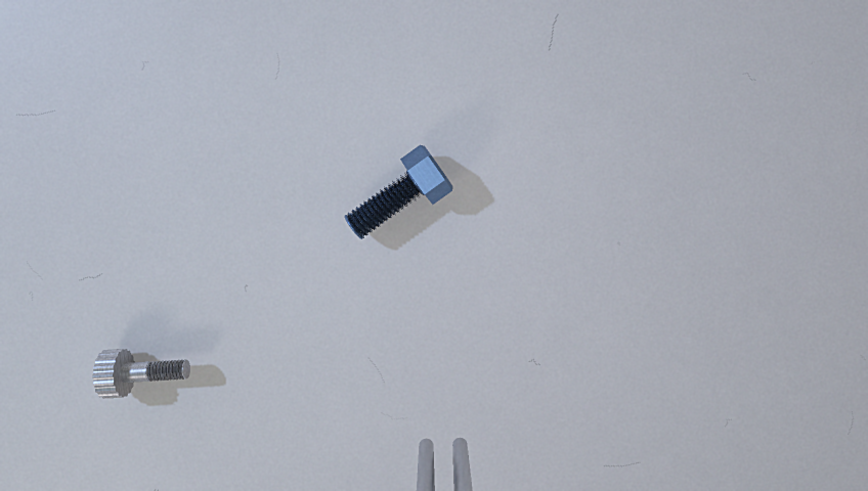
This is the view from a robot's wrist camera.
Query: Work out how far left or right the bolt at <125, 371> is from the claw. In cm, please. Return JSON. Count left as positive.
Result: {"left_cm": 12.3}
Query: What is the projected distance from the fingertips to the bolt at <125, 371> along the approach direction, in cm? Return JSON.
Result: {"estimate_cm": 11.3}
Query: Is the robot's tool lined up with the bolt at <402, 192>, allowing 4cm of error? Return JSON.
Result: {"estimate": false}
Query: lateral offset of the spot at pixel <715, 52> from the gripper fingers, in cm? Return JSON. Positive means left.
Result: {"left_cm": -10.8}
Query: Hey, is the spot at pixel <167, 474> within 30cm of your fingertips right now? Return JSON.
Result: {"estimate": true}
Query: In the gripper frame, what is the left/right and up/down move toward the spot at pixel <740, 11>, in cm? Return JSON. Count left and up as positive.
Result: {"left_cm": -11.7, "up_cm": 12.6}
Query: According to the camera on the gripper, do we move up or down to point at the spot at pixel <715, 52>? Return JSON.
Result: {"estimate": "up"}
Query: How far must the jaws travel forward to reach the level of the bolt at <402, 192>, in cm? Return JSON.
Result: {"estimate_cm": 11.3}
